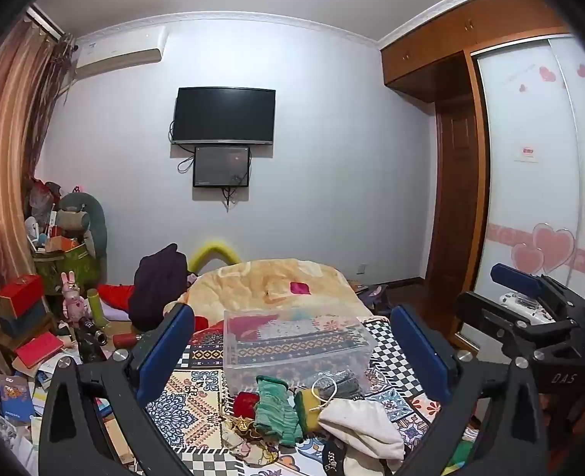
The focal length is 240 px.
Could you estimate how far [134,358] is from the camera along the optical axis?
0.065 metres

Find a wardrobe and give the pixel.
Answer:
[523, 182]

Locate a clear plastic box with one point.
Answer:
(293,343)

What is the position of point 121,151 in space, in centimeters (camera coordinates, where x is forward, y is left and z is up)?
(132.4, 127.2, 64.2)

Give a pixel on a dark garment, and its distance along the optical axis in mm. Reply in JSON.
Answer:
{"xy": [159, 282], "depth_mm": 873}

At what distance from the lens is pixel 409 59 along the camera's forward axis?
138.9 cm

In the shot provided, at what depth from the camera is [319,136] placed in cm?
173.6

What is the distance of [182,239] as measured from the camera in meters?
1.609

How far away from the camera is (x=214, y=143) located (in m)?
1.481

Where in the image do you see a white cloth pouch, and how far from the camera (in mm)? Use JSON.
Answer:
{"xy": [364, 428], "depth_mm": 205}

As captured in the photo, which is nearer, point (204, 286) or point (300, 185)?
point (204, 286)

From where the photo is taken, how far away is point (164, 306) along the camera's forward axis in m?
0.802

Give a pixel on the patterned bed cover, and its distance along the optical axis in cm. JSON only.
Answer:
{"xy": [201, 397], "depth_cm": 30.2}

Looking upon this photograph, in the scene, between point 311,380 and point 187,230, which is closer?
point 311,380

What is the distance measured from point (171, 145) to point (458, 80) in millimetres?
2369

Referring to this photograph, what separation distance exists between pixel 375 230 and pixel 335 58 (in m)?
1.627

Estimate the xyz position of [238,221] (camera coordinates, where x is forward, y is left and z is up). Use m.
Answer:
(1.706, 0.394, 0.122)

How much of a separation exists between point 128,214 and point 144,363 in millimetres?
1817

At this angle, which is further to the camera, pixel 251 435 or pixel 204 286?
pixel 204 286

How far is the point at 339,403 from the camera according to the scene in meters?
0.255

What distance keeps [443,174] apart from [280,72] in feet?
5.995

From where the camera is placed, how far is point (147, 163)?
1.417 m

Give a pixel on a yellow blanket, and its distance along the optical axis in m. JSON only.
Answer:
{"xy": [270, 278], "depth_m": 1.000}
